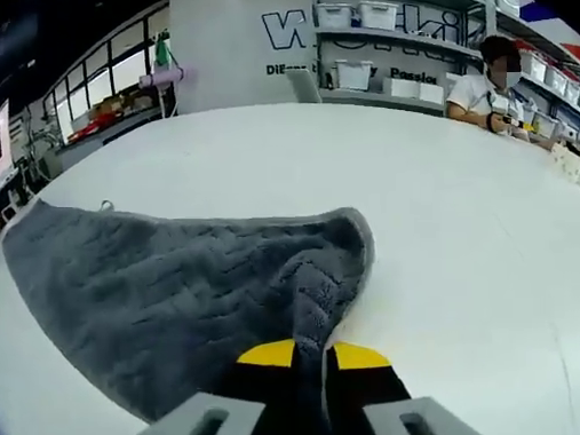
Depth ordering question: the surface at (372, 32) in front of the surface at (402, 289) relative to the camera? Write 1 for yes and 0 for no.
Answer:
0
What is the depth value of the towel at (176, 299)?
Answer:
5 inches
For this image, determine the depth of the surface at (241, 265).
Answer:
6 inches
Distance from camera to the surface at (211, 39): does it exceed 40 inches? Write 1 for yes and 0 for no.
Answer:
1
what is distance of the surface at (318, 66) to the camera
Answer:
80 inches
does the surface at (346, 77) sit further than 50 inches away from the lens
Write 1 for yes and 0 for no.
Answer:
1
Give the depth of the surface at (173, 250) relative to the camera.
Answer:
7 inches
